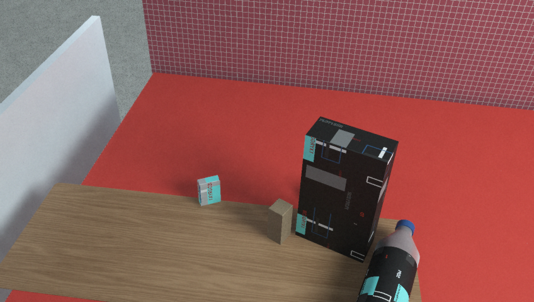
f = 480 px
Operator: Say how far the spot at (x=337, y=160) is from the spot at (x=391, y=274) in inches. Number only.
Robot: 7.1
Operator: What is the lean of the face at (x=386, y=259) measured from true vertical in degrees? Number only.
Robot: 69
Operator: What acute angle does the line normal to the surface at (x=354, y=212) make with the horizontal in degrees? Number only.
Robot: 0
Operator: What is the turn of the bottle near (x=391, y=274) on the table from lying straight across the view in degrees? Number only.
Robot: 65
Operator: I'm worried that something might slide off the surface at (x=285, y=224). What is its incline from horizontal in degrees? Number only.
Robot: 90
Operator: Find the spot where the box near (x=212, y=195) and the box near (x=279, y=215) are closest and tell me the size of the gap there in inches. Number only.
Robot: 4.7
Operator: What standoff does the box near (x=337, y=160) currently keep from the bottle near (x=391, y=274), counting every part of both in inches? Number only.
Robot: 0.4
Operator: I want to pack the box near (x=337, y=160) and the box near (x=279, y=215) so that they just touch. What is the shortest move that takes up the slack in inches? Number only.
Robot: 0.3
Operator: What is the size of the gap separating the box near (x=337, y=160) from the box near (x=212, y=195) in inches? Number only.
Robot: 6.1
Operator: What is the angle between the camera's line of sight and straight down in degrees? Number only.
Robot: 51
